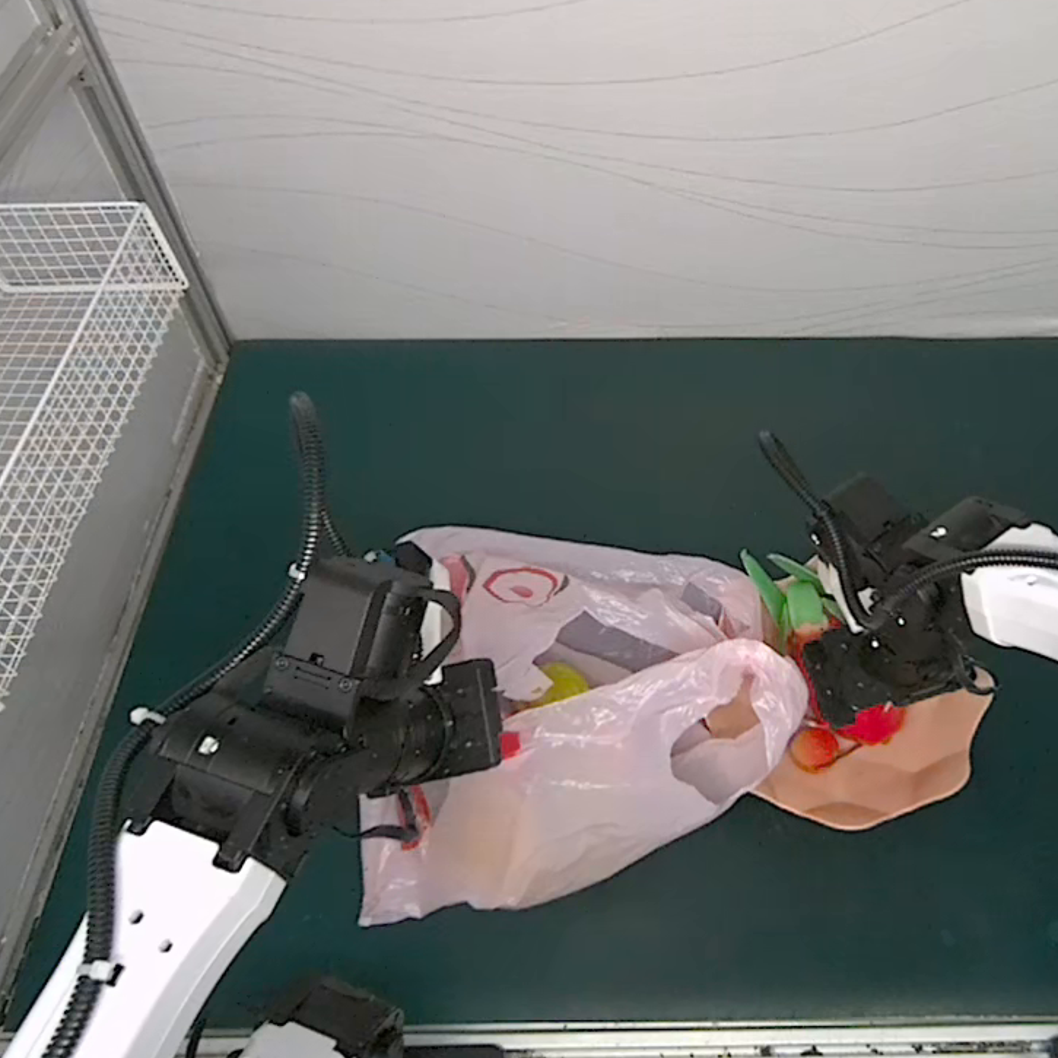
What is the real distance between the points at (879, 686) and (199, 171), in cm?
84.5
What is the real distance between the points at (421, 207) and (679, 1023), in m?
0.807
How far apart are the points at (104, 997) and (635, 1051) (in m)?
0.465
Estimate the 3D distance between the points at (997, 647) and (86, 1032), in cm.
48.9
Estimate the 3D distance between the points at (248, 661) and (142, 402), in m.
0.301
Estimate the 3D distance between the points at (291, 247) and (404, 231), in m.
0.125
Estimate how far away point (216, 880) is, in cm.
45.4
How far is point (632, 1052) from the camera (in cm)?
78.1
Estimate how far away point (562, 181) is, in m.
1.108
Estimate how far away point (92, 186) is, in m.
1.032
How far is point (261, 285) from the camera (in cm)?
122.4
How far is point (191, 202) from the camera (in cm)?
112.1
